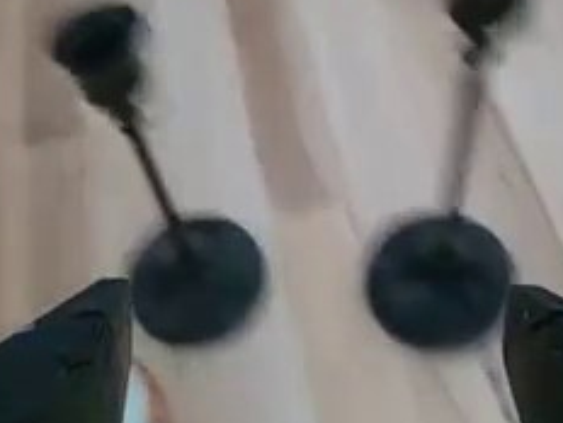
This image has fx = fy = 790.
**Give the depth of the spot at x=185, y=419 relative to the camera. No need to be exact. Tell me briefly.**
Its depth is about 14 inches.

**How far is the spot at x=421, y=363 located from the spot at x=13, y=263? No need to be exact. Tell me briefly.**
They're about 8 inches apart.

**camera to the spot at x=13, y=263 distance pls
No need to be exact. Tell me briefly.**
It's roughly 16 inches from the lens.

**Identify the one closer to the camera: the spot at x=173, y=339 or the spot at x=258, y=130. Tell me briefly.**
The spot at x=173, y=339 is closer.

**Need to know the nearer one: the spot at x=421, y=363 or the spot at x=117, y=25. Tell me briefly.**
It looks like the spot at x=117, y=25 is nearer.

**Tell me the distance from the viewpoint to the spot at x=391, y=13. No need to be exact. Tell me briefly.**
18 inches from the camera.

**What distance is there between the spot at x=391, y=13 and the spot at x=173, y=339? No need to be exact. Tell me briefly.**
Somewhere around 9 inches.

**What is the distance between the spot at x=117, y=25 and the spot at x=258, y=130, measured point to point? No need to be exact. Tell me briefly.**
Roughly 7 inches.

